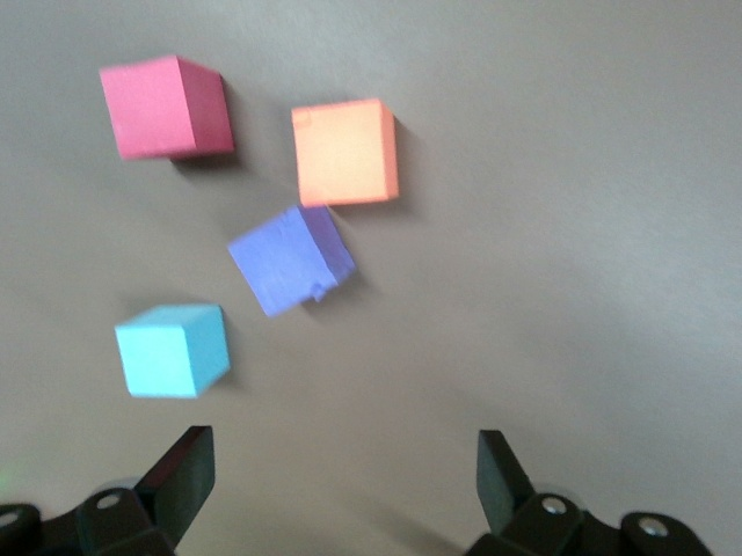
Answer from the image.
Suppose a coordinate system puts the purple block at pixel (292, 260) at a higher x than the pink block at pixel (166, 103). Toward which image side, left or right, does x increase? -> right
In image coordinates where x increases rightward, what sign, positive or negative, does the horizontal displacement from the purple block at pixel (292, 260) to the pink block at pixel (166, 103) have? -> negative
